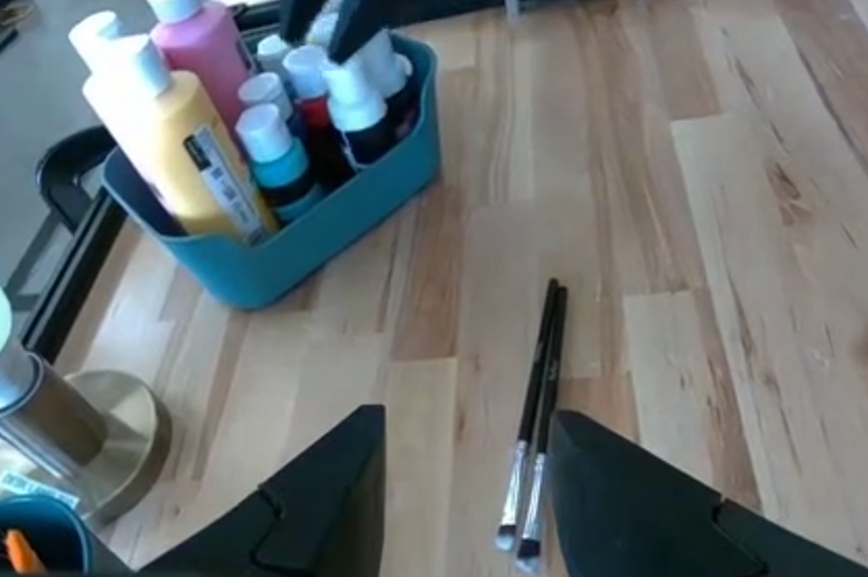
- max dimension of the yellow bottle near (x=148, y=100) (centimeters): 12.3
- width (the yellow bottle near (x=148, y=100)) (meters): 0.052
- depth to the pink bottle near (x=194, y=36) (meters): 0.374
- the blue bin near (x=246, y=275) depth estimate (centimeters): 39.0
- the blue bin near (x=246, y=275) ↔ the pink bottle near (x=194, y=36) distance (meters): 0.136
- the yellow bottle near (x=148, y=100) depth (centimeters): 33.1
